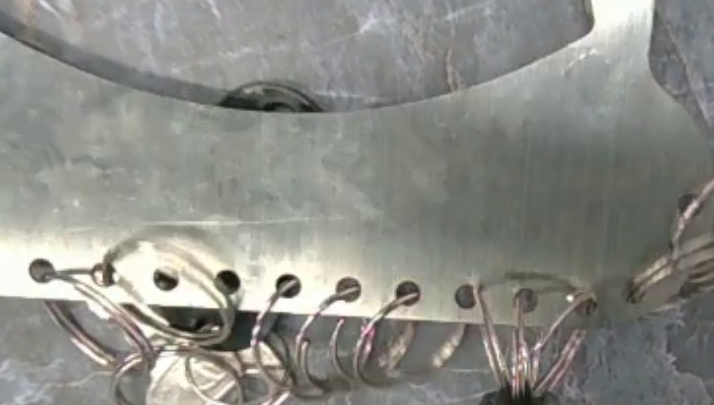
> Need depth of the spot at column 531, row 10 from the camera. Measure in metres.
Its depth is about 0.145m.
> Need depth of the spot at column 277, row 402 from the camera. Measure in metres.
Its depth is about 0.164m.
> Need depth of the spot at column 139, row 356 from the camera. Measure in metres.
Its depth is about 0.164m.
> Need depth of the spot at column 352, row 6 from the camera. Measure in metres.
Its depth is about 0.147m.
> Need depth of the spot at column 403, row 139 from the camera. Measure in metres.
Its depth is about 0.148m.
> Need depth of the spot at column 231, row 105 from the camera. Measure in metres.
Its depth is about 0.153m.
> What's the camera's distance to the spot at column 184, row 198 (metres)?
0.153m, roughly.
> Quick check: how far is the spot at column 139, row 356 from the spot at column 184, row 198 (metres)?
It comes to 0.032m.
